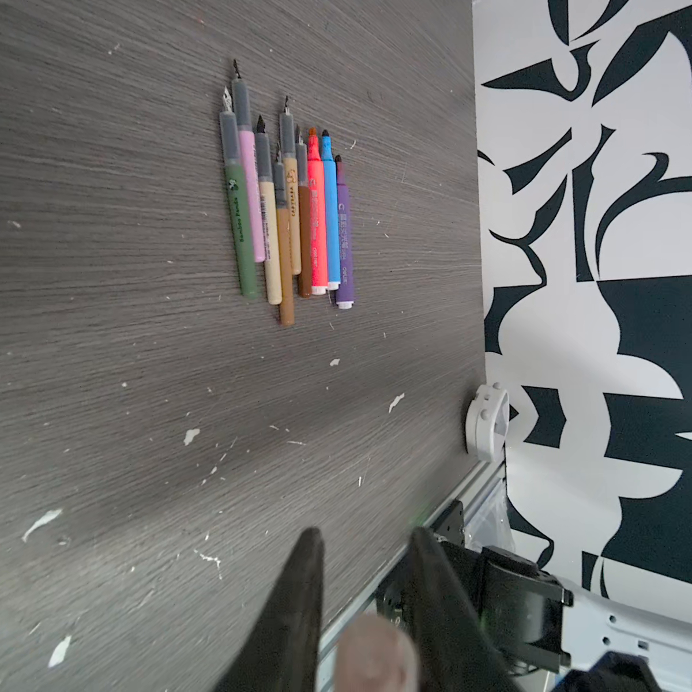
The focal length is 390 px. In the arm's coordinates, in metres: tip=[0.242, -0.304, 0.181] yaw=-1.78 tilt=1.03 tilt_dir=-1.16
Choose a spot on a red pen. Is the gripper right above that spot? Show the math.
Red pen: pixel (319, 253)
Where the gripper would land: (86, 452)
Gap right in the picture ≈ 0.151 m
Gap up in the picture ≈ 0.121 m
Picture right, in the arm's axes = (cos(yaw), sin(yaw)) = (cos(-1.78), sin(-1.78)) = (-0.208, -0.978)
Picture up, in the arm's axes = (-sin(yaw), cos(yaw)) = (0.978, -0.208)
Move = gap right × picture right + gap up × picture up = 0.151 × (-0.208, -0.978) + 0.121 × (0.978, -0.208) = (0.087, -0.173) m
Target = tip + move = (0.242, -0.304) + (0.087, -0.173) = (0.329, -0.477) m
Distance to move = √(0.087² + (-0.173)²) = 0.194 m
Lined up (within 0.02 m)? 0.194 ≥ 0.02, so no
